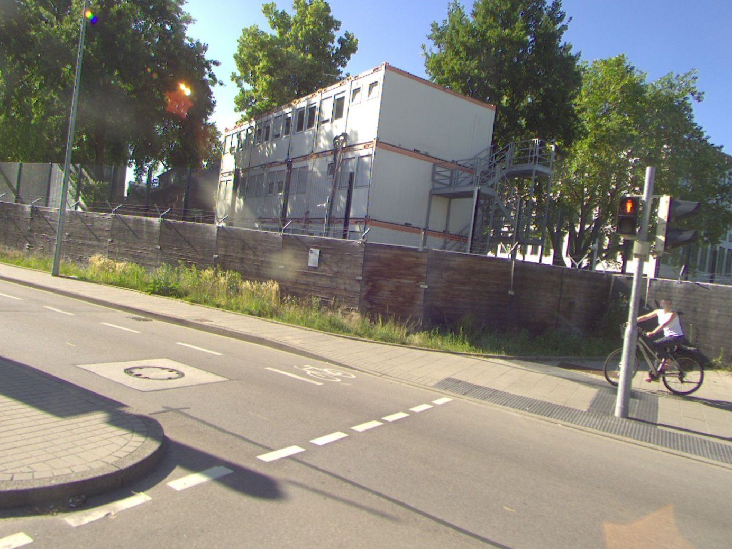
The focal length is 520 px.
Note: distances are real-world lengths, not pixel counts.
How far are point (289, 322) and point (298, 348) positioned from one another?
307cm

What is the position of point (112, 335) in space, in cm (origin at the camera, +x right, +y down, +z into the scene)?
(-413, 96, 833)

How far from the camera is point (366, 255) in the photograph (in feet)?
40.8

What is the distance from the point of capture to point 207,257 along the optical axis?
1496 centimetres

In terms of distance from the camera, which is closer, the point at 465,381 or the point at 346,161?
the point at 465,381

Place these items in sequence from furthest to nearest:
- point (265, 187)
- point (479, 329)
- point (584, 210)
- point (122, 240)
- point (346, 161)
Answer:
point (584, 210) → point (265, 187) → point (346, 161) → point (122, 240) → point (479, 329)

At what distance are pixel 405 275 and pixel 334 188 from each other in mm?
9864

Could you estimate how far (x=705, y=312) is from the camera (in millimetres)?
14247

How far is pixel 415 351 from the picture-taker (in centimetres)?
1043

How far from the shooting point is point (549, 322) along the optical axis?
1410cm

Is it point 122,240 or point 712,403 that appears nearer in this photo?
point 712,403

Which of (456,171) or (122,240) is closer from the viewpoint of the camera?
(122,240)

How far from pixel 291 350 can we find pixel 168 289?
6478mm

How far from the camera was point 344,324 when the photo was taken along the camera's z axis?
1188 cm

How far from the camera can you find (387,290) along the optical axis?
1235cm

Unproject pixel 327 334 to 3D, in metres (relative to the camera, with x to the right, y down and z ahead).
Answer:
(-0.83, 1.21, 10.98)

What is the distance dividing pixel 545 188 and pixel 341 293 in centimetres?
2270

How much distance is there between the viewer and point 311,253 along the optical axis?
43.1ft

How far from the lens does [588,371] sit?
1098 cm

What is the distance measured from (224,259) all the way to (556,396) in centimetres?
970

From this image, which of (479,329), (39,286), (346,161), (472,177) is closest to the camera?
(479,329)

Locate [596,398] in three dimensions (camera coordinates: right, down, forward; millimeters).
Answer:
(3705, 1920, 8577)

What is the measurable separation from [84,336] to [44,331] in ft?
2.16
